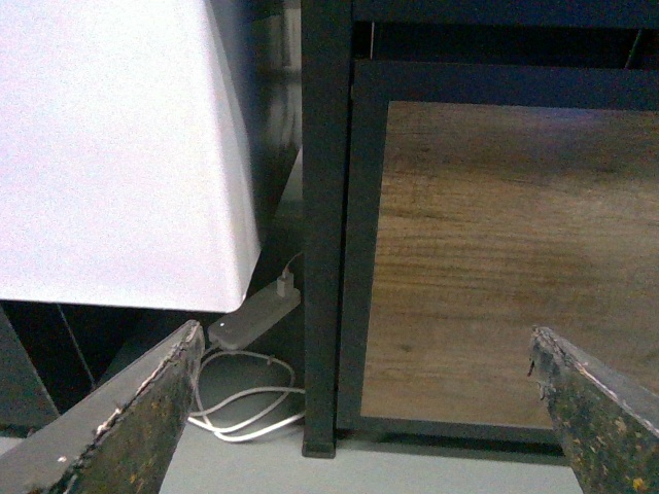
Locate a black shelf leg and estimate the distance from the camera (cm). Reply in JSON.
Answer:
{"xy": [320, 256], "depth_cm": 39.6}

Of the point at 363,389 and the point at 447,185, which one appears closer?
the point at 447,185

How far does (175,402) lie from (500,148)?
1.058 ft

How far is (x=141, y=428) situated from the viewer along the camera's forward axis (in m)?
0.07

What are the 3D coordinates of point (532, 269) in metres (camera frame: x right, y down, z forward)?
(0.197, 0.016, 0.395)

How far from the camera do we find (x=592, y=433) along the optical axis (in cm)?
7.9

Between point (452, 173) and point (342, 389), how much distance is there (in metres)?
0.31

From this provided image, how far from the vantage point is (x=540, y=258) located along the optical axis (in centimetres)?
38.8

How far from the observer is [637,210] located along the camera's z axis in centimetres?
35.5

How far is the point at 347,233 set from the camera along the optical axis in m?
0.38

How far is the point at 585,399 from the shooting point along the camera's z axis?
8.0 centimetres

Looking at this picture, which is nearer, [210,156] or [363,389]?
[210,156]

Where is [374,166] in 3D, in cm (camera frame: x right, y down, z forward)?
(3.8, -7.2, 34.6)

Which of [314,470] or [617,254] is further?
[314,470]

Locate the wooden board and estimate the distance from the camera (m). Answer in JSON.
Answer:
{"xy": [493, 256], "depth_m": 0.390}

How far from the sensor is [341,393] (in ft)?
1.75

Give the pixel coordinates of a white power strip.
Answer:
(252, 318)

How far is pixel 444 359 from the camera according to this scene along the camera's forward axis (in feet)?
1.57

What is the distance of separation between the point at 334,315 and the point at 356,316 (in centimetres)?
2.5

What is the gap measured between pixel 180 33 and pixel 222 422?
1.942 feet
